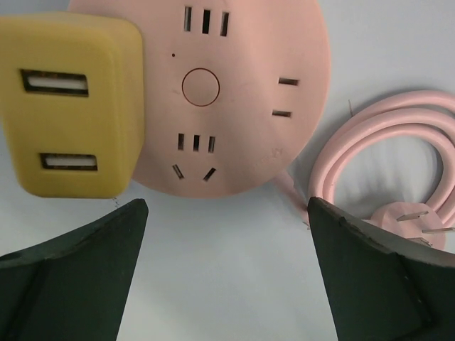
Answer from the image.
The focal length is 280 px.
Q1. Switching this landscape shot to portrait by rotating it 90 degrees to the right, is the yellow plug at [70, 106] above or below the round pink socket at [227, 92]?
A1. Above

Q2. Does reaching the round pink socket at [227, 92] with the camera take a longer move than reaching the yellow plug at [70, 106]?
A2. Yes

Q3. To slide the yellow plug at [70, 106] to the nearest side edge of the photo, which way should it move, left or right?
A3. Left

